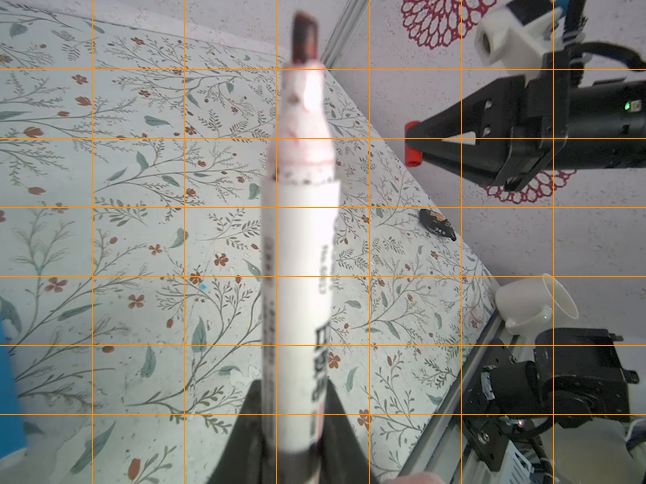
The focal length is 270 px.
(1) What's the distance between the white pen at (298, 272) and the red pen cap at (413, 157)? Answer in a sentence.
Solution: The direct distance between the white pen at (298, 272) and the red pen cap at (413, 157) works out to 24.4 cm.
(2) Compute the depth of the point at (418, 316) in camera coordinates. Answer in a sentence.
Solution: The camera sees the point at (418, 316) at a depth of 43.5 cm.
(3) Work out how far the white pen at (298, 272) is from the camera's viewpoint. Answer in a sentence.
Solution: From the viewpoint of this photo, the white pen at (298, 272) is 5.4 cm away.
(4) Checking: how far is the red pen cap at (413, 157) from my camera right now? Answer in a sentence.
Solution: The red pen cap at (413, 157) sits 26.7 cm from the camera.
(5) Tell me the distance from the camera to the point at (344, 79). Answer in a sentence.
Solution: The camera is separated from the point at (344, 79) by 80.5 cm.
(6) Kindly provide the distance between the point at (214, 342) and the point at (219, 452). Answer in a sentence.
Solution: The direct distance between the point at (214, 342) and the point at (219, 452) works out to 8.3 cm.
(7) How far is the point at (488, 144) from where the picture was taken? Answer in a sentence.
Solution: Looking through the camera, the point at (488, 144) is about 22.8 cm away.
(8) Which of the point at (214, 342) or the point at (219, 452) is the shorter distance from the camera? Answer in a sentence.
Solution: The nearer to the camera, of the point at (214, 342) and the point at (219, 452), is the point at (219, 452).
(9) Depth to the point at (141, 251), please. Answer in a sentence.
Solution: The distance between the lens and the point at (141, 251) is 25.8 cm.
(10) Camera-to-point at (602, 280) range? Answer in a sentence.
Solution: The camera sees the point at (602, 280) at a depth of 56.6 cm.
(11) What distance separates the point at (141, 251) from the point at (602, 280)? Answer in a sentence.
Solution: The segment joining the point at (141, 251) and the point at (602, 280) has a length of 76.5 cm.
